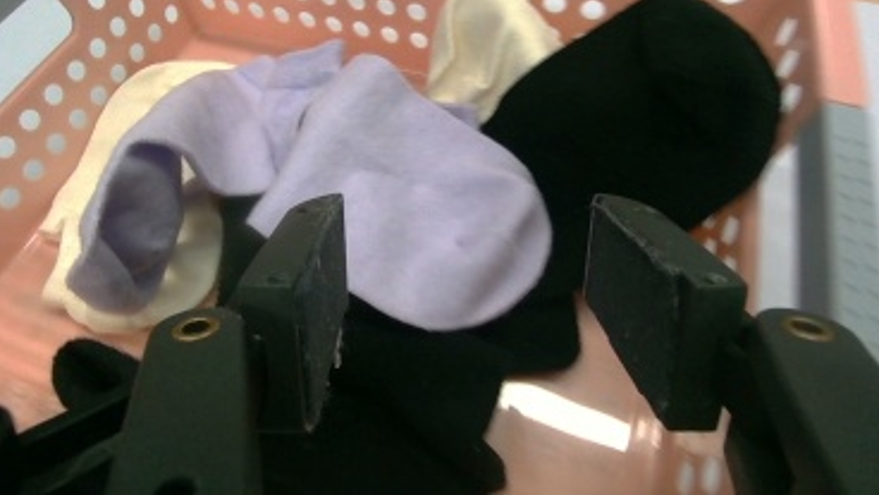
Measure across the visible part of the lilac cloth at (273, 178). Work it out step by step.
Real span ≈ 13.2 cm
Endpoints: (107, 168), (539, 194)
Apparent span = √((539 - 107)² + (194 - 168)²) = 433 px
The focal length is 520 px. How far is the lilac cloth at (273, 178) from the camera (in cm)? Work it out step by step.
Depth = focal length · real span / apparent span = 520 · 13.2 / 433 = 15.9 cm
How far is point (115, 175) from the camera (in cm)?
14.2
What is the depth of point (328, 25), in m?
0.26
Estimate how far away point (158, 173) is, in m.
0.16
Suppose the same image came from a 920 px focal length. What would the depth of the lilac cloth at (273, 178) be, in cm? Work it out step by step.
Depth = focal length · real span / apparent span = 920 · 13.2 / 433 = 28.0 cm
